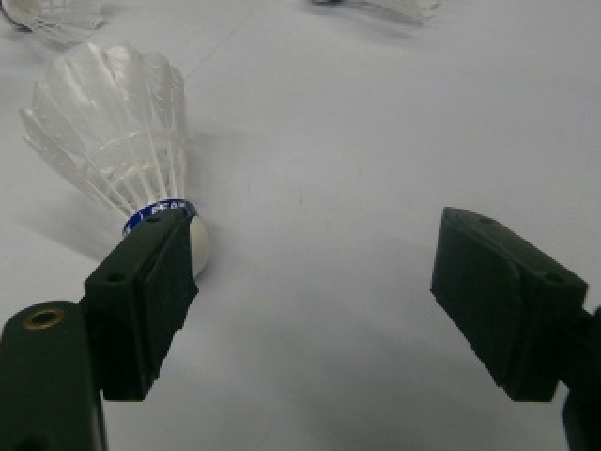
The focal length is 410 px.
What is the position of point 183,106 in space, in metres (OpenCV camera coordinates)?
(-0.044, -0.045, 0.152)

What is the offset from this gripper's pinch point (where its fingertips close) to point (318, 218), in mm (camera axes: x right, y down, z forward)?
(3, -9, 39)

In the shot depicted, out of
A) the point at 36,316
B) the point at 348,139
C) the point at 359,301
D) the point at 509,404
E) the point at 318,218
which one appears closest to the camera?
the point at 36,316

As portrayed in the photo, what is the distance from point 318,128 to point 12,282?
13.8 cm

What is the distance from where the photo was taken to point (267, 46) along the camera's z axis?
0.23 meters

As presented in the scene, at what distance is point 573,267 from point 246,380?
107mm

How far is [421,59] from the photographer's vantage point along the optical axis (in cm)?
20.6

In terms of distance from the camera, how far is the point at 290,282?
13.7 centimetres

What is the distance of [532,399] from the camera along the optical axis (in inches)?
2.90

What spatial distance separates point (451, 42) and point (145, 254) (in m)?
0.20

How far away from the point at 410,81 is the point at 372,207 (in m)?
0.08

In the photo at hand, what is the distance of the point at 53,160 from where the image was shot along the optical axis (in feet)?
0.46

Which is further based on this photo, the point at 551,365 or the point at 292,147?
the point at 292,147

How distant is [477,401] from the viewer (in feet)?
0.36

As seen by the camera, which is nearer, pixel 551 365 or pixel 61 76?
pixel 551 365

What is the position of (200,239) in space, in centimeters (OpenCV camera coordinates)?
(-3.2, 0.4, 12.7)

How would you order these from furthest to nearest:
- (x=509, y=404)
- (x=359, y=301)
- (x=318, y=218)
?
(x=318, y=218) → (x=359, y=301) → (x=509, y=404)

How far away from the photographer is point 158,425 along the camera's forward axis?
113 mm

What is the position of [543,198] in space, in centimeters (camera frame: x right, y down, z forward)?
(8.6, -1.0, 14.8)

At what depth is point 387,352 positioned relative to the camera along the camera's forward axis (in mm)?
120

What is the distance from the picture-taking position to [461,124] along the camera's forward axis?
6.88 inches

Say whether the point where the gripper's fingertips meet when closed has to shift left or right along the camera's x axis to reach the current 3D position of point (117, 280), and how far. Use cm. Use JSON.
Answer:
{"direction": "left", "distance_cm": 3.4}

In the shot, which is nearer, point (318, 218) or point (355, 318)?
point (355, 318)

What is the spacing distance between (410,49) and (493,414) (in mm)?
175

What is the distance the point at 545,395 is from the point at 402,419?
44 millimetres

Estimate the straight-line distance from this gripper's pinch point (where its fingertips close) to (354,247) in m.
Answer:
0.03

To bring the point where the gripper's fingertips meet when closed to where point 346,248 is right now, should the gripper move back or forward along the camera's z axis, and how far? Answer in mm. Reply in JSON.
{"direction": "forward", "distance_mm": 30}
